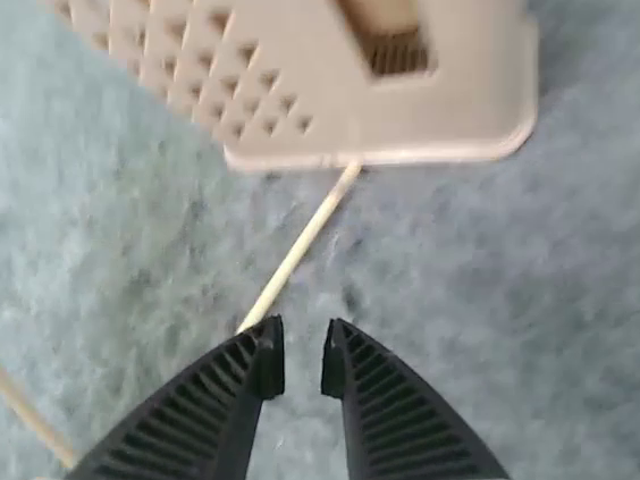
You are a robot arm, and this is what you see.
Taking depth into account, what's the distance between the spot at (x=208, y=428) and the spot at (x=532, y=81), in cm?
18.9cm

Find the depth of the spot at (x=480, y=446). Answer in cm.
8.9cm

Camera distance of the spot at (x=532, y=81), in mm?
212mm

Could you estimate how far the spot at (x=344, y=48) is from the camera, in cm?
15.9cm

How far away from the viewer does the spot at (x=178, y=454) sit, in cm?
8.5cm

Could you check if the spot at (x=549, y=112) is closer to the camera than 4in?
No

